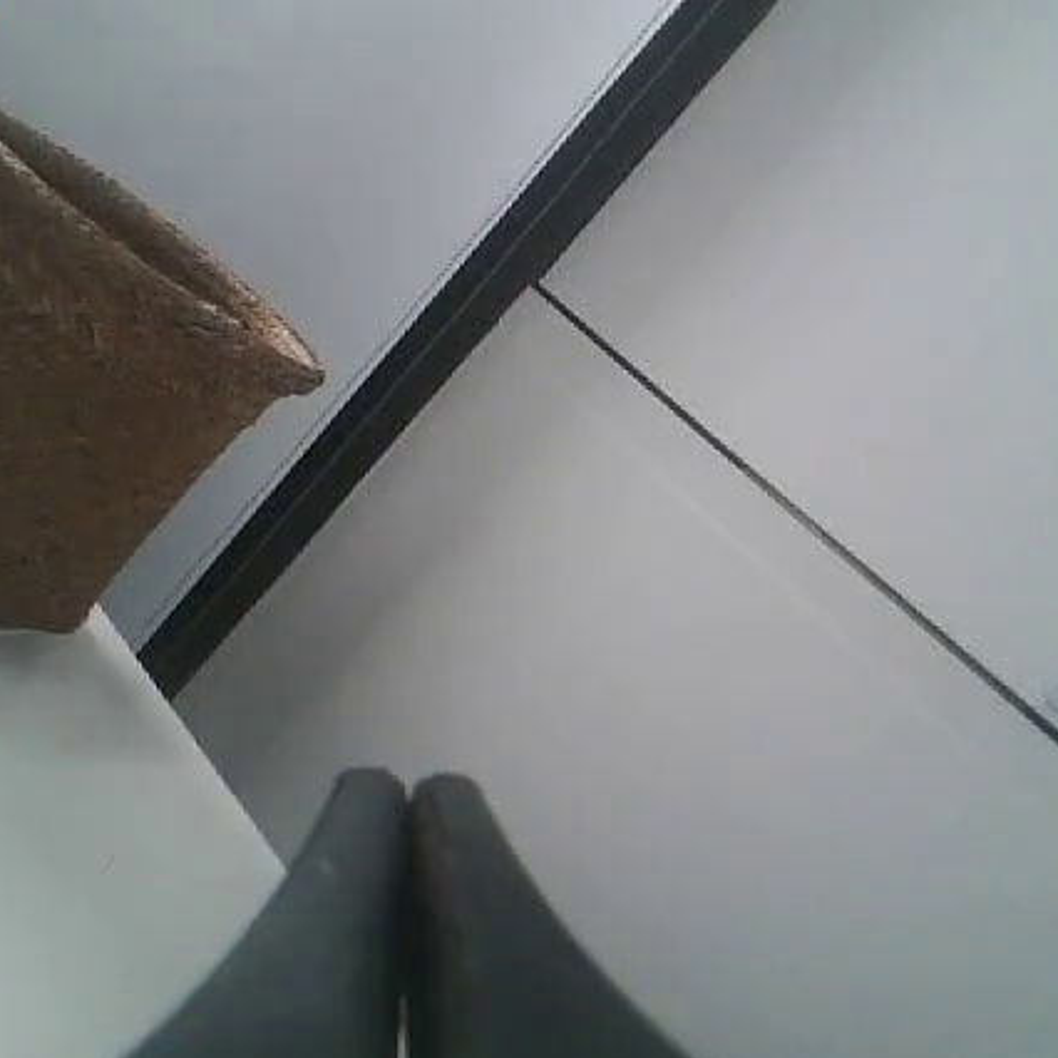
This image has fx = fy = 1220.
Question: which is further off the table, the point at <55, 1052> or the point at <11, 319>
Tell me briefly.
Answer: The point at <11, 319> is higher.

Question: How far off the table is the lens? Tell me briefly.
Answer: It's 36.5 centimeters up.

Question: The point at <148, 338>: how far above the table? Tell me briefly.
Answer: It's 21.8 centimeters up.

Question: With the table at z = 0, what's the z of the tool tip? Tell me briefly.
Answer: The tips are 31.6 centimeters up.

